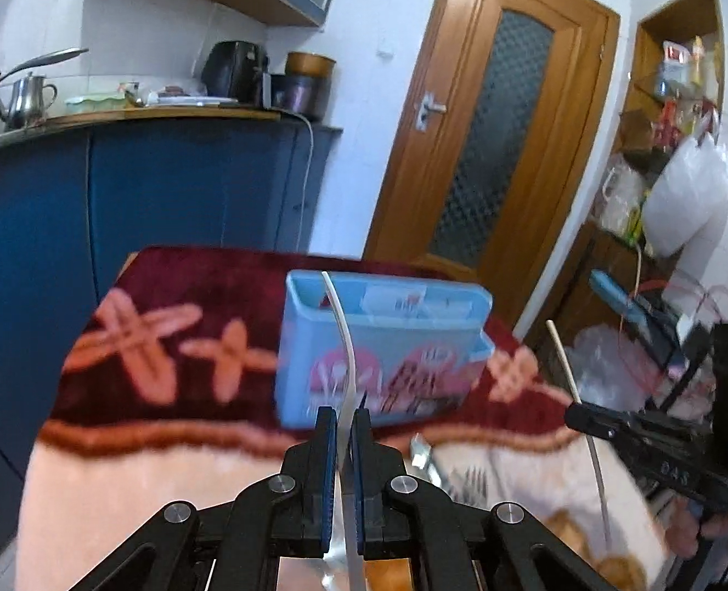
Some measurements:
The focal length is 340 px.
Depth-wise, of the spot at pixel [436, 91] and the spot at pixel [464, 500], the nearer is the spot at pixel [464, 500].
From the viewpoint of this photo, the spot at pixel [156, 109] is 49.7 centimetres away.
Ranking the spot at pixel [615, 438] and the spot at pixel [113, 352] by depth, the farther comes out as the spot at pixel [113, 352].
